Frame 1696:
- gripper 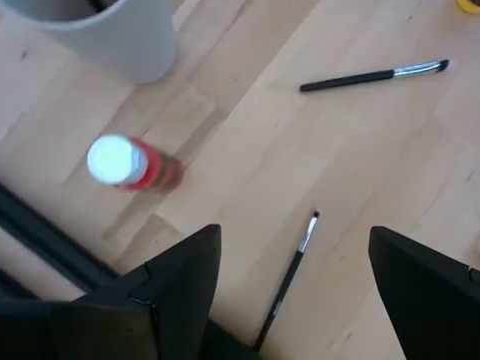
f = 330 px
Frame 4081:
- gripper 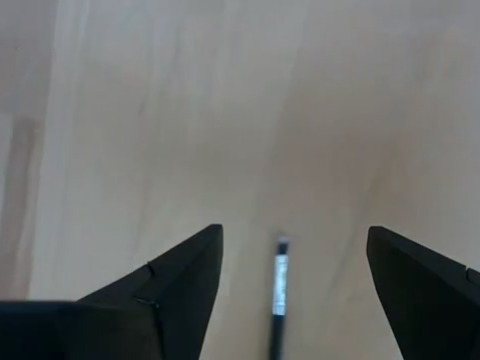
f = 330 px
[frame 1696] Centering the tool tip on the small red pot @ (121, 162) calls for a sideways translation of 89 millimetres left.
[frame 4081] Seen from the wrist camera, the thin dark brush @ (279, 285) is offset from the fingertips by 3 millimetres left.
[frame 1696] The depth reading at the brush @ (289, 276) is 274 millimetres.
